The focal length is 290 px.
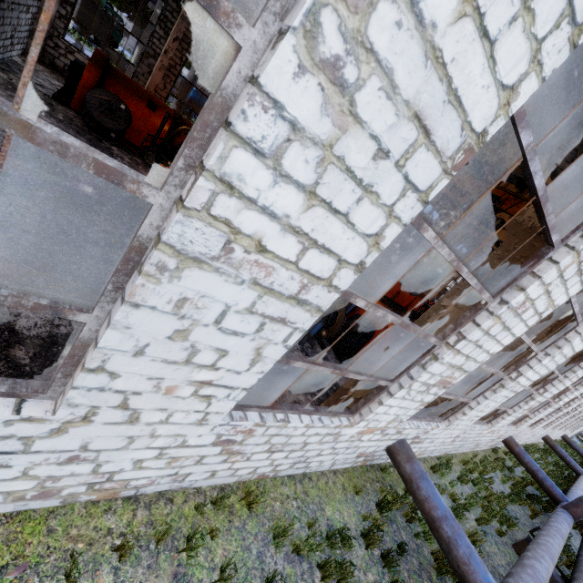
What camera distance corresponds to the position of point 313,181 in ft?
6.22

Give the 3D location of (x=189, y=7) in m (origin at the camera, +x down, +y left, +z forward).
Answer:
(-12.94, 4.67, 13.30)

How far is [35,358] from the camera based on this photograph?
407 centimetres

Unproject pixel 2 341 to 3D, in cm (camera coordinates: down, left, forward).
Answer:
(68, 395, 398)

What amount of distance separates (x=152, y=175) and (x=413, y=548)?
14448mm

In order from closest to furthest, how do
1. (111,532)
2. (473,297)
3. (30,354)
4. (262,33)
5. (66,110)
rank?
(262,33)
(111,532)
(30,354)
(473,297)
(66,110)

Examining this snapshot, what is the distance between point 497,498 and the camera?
10.3 metres

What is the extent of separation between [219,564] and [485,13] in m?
6.10

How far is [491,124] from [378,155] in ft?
3.05

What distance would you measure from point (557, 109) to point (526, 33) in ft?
8.36

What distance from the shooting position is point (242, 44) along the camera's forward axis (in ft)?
4.74

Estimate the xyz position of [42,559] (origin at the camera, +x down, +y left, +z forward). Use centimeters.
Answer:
(277, 257, 301)

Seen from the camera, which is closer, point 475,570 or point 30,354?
point 30,354

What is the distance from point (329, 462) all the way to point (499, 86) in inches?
260

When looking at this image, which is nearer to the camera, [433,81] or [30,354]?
[433,81]

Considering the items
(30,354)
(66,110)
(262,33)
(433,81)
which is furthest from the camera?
(66,110)

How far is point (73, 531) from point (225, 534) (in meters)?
1.98

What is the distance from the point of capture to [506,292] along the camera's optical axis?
429 cm

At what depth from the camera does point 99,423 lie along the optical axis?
106 inches

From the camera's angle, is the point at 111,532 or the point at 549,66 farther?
the point at 111,532

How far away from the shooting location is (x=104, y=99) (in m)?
11.0

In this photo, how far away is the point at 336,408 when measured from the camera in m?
5.12

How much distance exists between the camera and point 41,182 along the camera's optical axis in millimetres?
6941
